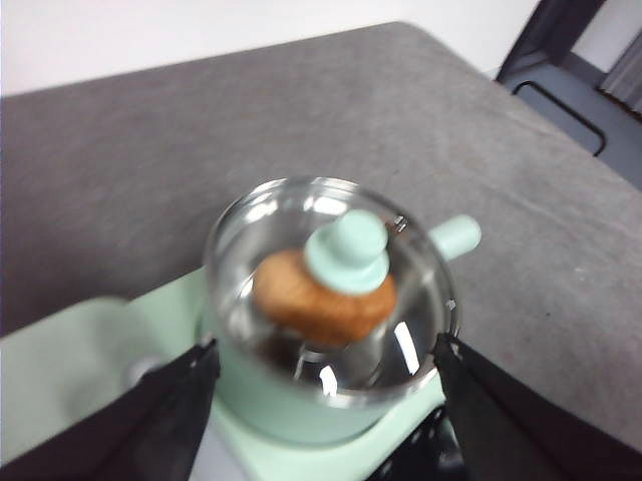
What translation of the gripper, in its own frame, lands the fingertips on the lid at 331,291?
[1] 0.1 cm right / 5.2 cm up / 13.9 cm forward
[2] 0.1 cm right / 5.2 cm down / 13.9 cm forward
2
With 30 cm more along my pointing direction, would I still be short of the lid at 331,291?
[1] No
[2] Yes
1
